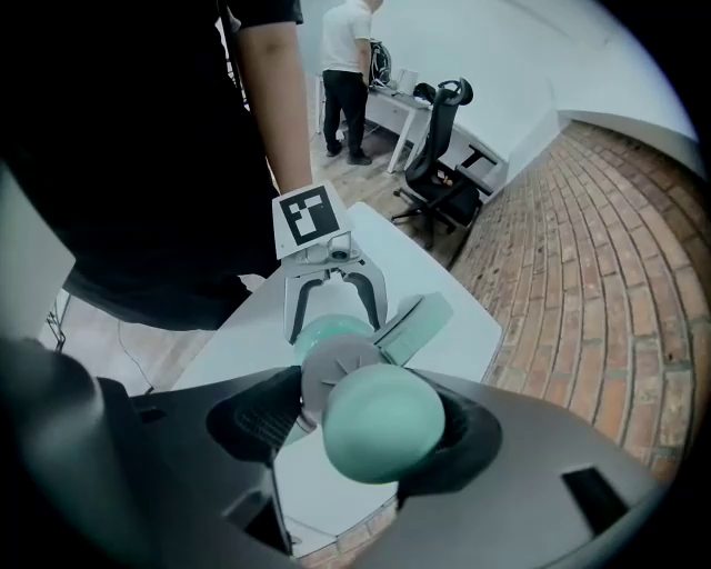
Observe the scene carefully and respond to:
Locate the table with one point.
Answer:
[444,295]

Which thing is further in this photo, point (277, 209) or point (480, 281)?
point (480, 281)

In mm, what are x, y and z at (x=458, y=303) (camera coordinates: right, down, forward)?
(289, 43, 407)

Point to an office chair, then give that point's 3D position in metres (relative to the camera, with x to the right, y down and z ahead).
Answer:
(444, 146), at (0.616, -0.932, 0.819)

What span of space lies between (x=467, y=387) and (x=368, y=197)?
1.631 m

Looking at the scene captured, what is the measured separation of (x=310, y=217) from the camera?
166mm

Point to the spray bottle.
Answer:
(332, 330)

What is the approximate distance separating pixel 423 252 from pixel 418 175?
84.6 cm

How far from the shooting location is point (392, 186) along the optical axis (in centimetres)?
150.8

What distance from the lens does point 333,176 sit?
1466 millimetres

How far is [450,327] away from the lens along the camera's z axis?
38.6cm

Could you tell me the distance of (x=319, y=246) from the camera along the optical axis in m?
0.188

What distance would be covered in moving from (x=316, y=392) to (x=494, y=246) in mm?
1146

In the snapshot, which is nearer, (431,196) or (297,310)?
(297,310)

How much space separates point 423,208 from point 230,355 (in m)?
1.513

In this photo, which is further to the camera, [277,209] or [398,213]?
[398,213]

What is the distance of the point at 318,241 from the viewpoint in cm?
17.4

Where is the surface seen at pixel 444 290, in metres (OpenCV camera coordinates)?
(0.250, 0.007, 0.412)

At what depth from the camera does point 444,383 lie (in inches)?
2.59

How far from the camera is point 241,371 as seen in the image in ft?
0.973
